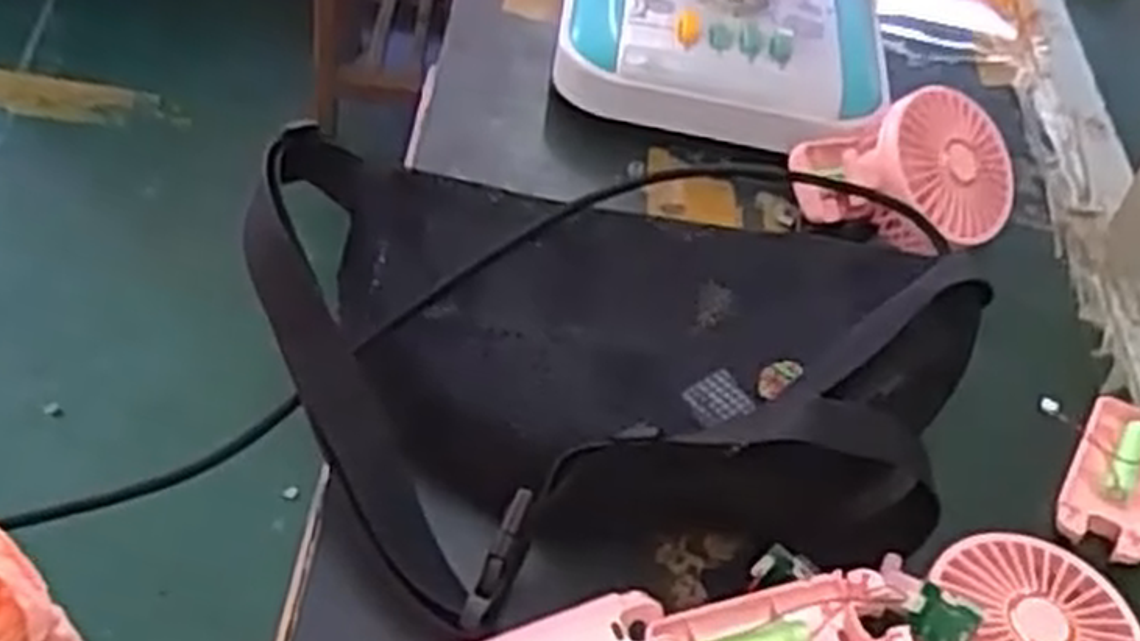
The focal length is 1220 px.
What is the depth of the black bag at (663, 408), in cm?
51.9
